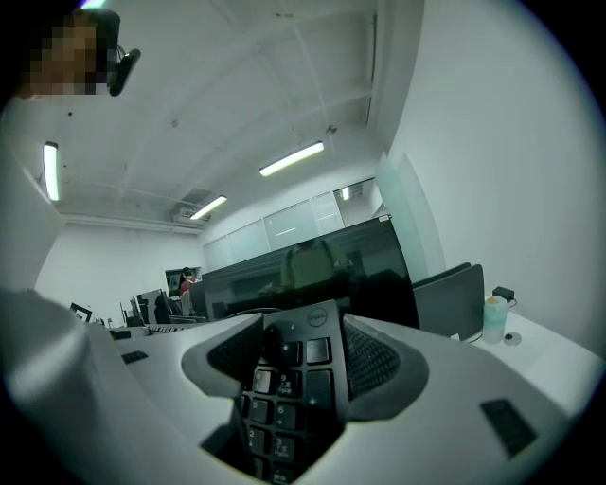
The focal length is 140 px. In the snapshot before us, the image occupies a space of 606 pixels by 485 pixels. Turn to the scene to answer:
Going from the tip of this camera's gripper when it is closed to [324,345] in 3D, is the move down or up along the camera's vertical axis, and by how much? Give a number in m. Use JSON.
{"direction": "down", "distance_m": 0.019}

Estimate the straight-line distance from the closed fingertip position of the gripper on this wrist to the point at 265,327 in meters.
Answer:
0.028

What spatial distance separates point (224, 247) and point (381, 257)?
394.7cm

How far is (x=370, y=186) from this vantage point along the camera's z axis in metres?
2.693

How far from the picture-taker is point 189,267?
3.424 meters

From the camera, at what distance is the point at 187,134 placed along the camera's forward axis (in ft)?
5.190

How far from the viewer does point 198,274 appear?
3.704m

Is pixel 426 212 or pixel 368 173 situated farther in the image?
pixel 368 173

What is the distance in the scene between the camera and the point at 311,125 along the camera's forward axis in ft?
7.547

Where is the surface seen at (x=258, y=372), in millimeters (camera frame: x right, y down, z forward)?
(-33, 101, 87)

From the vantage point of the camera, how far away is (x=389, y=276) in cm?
27.1

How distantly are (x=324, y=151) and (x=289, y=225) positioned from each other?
183.1 cm

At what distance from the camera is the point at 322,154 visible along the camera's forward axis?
2.776 metres

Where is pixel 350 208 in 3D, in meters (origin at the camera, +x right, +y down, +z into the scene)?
(1.068, -0.762, 2.886)

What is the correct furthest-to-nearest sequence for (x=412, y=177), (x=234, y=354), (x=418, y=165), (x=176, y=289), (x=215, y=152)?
(x=176, y=289)
(x=215, y=152)
(x=412, y=177)
(x=418, y=165)
(x=234, y=354)

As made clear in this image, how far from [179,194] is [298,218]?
2.952 m

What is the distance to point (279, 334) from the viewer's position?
0.103 metres

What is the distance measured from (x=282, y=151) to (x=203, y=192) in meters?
2.351

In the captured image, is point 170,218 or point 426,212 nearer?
point 426,212

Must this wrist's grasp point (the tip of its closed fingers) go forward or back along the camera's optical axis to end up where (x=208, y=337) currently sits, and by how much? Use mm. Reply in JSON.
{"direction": "back", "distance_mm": 46}

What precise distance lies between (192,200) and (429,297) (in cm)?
475.8

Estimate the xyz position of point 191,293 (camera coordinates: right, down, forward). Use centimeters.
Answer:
(-87.5, 39.0, 94.8)

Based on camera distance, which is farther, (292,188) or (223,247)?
(223,247)

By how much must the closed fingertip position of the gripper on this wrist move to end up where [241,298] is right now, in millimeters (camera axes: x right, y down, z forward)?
(-161, 103, 271)

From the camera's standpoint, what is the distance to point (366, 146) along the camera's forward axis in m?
2.498

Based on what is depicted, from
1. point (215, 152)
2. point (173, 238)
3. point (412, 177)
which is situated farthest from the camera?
point (173, 238)

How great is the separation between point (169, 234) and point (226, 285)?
421.0 centimetres
